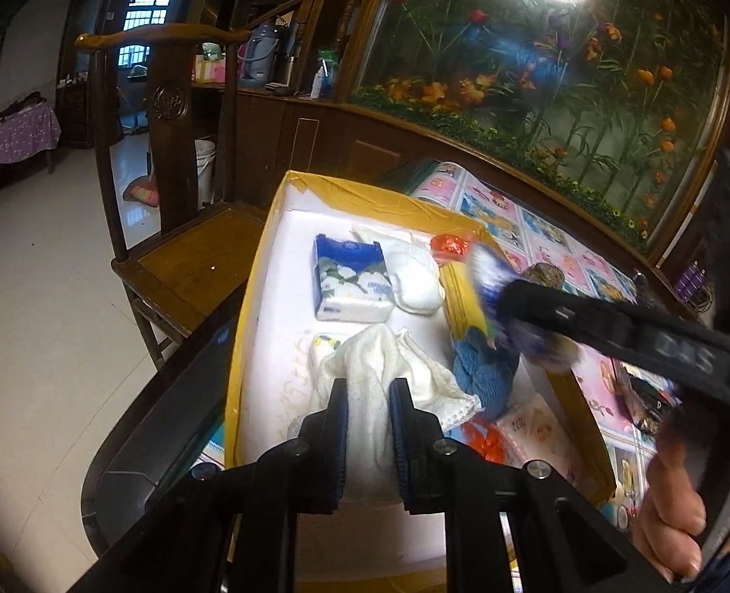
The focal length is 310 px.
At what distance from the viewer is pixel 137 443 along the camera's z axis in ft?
0.408

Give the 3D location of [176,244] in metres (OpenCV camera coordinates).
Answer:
(-0.454, -0.129, 0.632)

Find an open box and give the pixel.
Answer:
(256, 290)

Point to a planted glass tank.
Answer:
[545, 71]

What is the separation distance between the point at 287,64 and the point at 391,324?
1.627 metres

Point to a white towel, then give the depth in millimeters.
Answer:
(366, 384), 106 millimeters

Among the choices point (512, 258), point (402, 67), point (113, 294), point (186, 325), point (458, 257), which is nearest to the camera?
point (458, 257)

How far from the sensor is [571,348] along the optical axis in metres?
0.124

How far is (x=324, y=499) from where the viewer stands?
0.206 ft

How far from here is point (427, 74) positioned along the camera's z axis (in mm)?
1112

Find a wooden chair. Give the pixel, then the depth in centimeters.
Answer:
(188, 260), 60.8 centimeters

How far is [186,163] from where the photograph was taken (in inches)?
23.21

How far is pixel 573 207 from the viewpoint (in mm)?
1144

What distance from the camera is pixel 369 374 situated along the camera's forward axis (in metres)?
0.109

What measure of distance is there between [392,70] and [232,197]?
997 millimetres

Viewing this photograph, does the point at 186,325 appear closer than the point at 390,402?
No

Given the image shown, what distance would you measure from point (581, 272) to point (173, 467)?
65.3 centimetres

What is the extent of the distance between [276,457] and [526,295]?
12.3cm

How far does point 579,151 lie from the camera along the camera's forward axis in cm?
107.4

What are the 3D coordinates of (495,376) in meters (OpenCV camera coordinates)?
(0.084, 0.052, 0.181)

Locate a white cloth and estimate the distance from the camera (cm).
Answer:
(416, 280), 24.1 cm

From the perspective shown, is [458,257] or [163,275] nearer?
[458,257]

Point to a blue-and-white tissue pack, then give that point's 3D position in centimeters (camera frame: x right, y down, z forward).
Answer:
(351, 284), at (-0.9, -0.8, 21.0)
